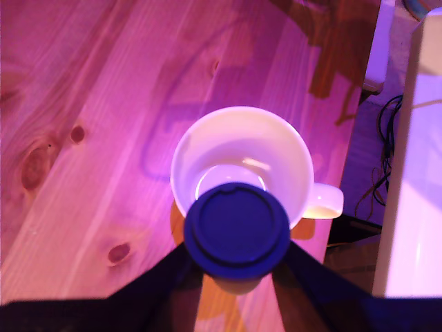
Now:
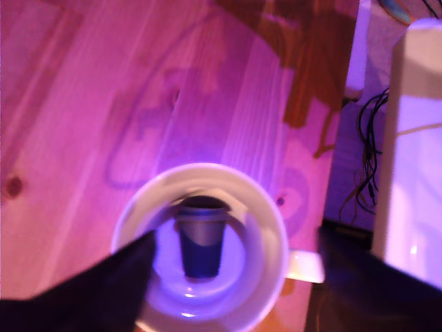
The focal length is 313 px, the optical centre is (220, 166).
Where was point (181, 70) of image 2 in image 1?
[220, 44]
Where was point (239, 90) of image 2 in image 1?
[271, 63]
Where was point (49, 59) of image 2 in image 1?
[108, 30]
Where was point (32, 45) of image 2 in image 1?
[94, 18]
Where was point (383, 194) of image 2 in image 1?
[398, 160]
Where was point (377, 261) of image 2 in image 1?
on the gripper
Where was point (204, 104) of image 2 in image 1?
[239, 74]
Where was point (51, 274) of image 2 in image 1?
[107, 207]
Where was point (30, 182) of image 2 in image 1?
[90, 131]
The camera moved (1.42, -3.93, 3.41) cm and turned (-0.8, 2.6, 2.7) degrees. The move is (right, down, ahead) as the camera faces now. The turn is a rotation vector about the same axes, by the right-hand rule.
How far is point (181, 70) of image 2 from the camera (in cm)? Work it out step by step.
Same point in image 1: (220, 44)
Lens distortion: small
Corrected for the turn = (220, 44) rotated by (0.8, -2.6, -2.7) degrees = (200, 39)
Disparity in y = 39 − 70 = -31 px
Pixels from centre = 39 − 166 = -127 px
Depth = (focal length × move down − pixels from centre × move ahead) ÷ disparity = (313 × (-3.93) − (-127) × 3.41) ÷ (-31) = (-1230.09 − (-433.07)) ÷ (-31) = -797.02 ÷ (-31) = 25.7 cm
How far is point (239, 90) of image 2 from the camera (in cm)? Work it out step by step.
Same point in image 1: (271, 63)
Lens distortion: small
Corrected for the turn = (271, 63) rotated by (0.8, -2.6, -2.7) degrees = (252, 57)
Disparity in y = 57 − 90 = -33 px
Pixels from centre = 57 − 166 = -109 px
Depth = (focal length × move down − pixels from centre × move ahead) ÷ disparity = (313 × (-3.93) − (-109) × 3.41) ÷ (-33) = (-1230.09 − (-371.69)) ÷ (-33) = -858.4 ÷ (-33) = 26.0 cm
